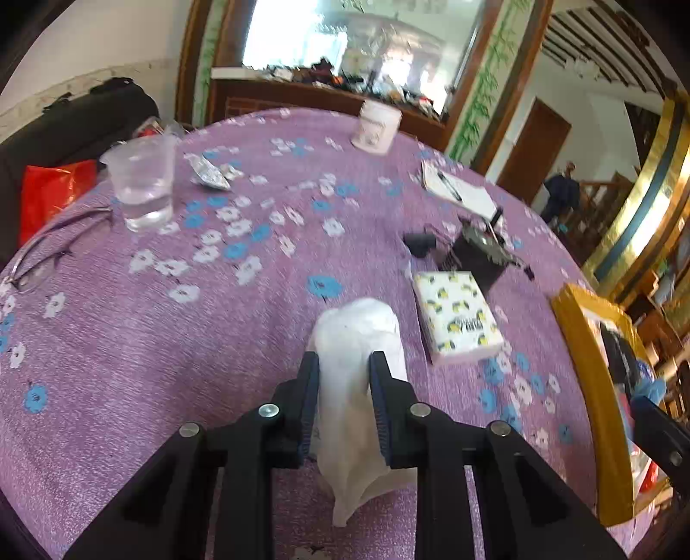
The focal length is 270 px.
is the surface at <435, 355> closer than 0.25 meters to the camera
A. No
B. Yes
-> B. Yes
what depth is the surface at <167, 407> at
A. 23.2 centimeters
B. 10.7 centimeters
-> B. 10.7 centimeters
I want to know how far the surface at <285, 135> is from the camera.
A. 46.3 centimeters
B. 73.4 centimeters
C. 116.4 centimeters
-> A. 46.3 centimeters
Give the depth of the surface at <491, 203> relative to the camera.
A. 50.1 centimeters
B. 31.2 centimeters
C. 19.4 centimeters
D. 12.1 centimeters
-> A. 50.1 centimeters
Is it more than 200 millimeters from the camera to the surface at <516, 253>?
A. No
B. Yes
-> B. Yes
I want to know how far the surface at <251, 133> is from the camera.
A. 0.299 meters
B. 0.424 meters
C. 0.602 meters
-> B. 0.424 meters
